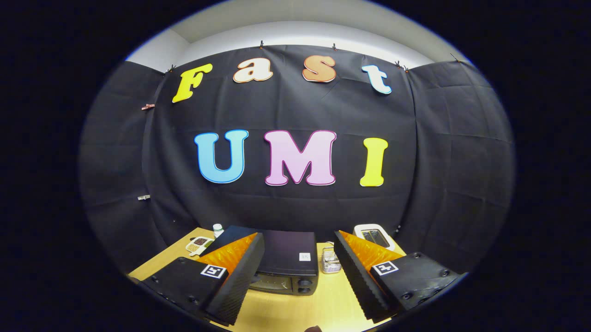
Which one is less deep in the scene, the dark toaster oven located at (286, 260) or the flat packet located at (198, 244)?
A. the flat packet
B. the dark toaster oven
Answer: B
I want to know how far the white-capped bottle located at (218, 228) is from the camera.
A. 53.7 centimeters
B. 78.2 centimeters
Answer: A
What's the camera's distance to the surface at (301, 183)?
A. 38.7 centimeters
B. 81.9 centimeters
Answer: B
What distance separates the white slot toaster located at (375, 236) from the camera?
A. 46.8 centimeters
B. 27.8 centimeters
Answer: A
